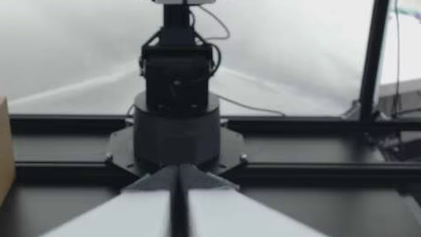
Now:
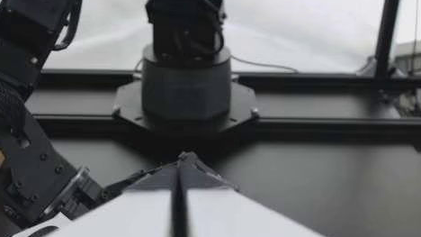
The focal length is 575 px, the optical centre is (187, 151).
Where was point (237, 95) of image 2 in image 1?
[226, 140]
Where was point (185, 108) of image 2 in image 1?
[176, 155]
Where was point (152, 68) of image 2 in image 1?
[144, 118]
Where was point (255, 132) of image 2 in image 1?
[244, 178]
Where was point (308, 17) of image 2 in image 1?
[294, 62]
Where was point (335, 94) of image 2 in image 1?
[322, 137]
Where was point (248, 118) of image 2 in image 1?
[237, 164]
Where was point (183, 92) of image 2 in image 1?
[173, 140]
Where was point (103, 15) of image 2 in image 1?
[96, 61]
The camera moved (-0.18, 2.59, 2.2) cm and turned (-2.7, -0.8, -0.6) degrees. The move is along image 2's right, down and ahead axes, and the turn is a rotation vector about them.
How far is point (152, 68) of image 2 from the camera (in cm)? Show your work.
In image 1: (144, 118)
Lens distortion: small
With the camera's turn undone = (144, 118) rotated by (2.7, 0.8, 0.6) degrees = (152, 90)
Disparity in y = 90 - 68 = 22 px
Pixels from centre = 90 - 151 = -61 px
Depth = (focal length · move down - pixels from centre · move ahead) / disparity = (575 · 2.59 - (-61) · 2.2) / 22 = (1489.25 - (-134.2)) / 22 = 1623.45 / 22 = 73.8 cm
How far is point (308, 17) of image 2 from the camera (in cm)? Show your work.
In image 1: (294, 62)
Lens distortion: small
With the camera's turn undone = (294, 62) rotated by (2.7, 0.8, 0.6) degrees = (304, 35)
Disparity in y = 35 - 17 = 18 px
Pixels from centre = 35 - 151 = -116 px
Depth = (focal length · move down - pixels from centre · move ahead) / disparity = (575 · 2.59 - (-116) · 2.2) / 18 = (1489.25 - (-255.2)) / 18 = 1744.45 / 18 = 96.9 cm
